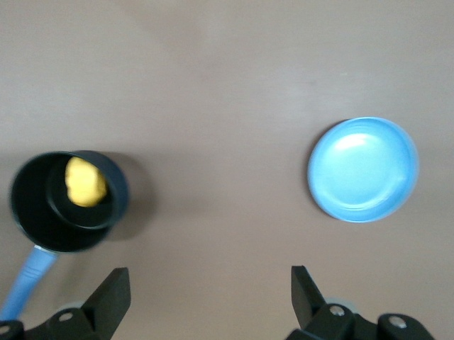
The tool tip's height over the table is 36 centimetres.
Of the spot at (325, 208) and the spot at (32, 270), the spot at (325, 208) is lower.
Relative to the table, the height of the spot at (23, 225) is 8 centimetres.
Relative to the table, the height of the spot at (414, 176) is 2 centimetres.
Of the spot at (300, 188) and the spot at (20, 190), the spot at (300, 188) is lower.
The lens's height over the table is 51 centimetres.
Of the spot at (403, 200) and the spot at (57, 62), the spot at (57, 62) is lower.
